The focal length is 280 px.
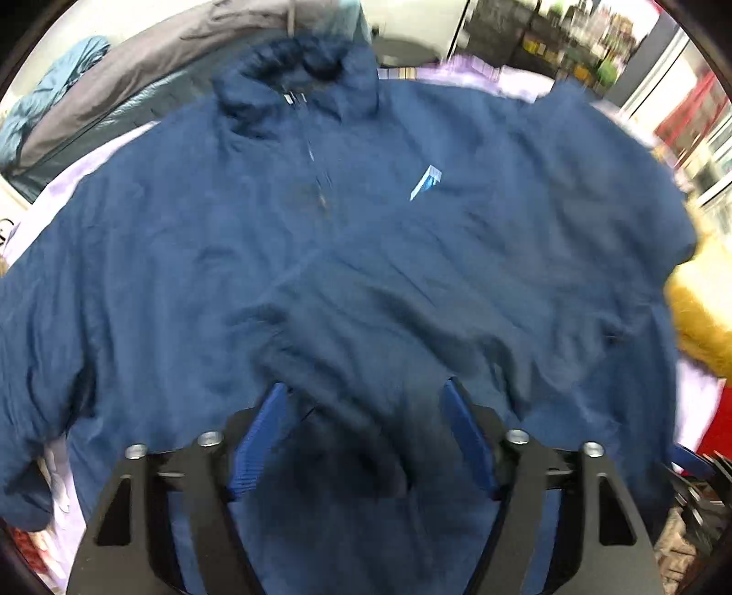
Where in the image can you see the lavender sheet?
(63, 183)

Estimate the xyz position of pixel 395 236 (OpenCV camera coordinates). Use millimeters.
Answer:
(19, -45, 171)

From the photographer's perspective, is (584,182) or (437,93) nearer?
(584,182)

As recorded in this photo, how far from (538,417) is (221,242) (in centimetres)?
25.2

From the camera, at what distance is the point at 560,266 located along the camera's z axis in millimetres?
166

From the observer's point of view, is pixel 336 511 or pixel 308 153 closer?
pixel 336 511

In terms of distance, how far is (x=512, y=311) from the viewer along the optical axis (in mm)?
167

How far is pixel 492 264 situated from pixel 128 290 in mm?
254

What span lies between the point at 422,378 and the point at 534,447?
0.330 feet

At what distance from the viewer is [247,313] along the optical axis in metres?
0.159

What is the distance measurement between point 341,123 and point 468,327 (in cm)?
19.5

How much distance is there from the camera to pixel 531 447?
65 millimetres

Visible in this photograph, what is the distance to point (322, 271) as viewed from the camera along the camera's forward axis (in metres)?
0.157

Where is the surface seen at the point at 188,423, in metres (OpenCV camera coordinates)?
(-0.114, 0.074, 0.145)

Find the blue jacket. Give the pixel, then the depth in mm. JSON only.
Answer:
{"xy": [192, 237], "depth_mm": 170}

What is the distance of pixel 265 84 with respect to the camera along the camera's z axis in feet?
0.659

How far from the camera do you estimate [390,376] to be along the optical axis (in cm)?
16.5

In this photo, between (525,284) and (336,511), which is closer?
(336,511)

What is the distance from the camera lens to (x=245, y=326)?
0.158 meters
